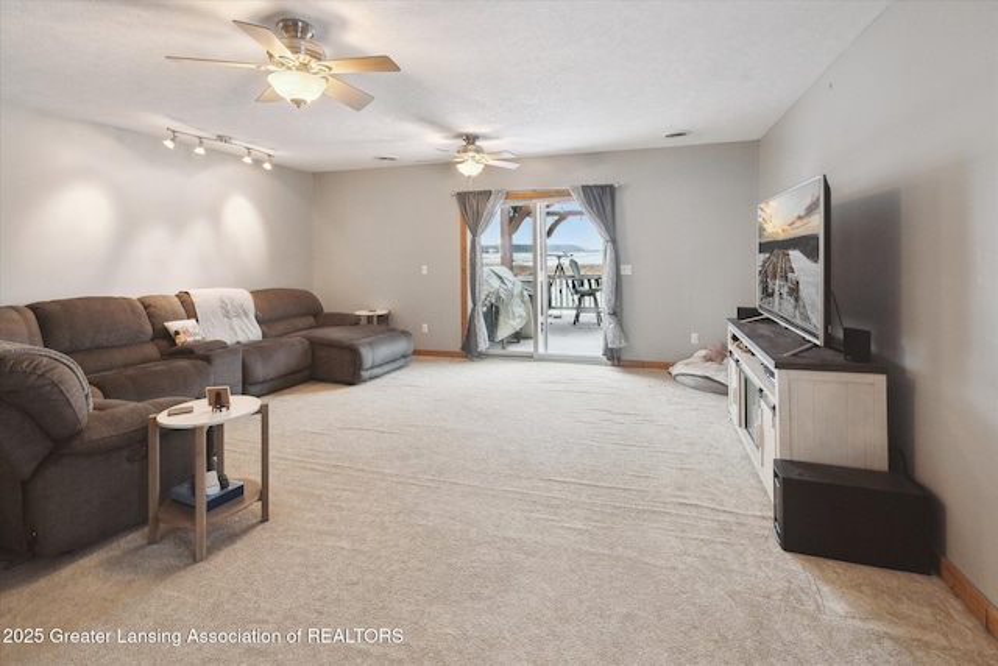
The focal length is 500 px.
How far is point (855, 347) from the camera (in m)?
2.350
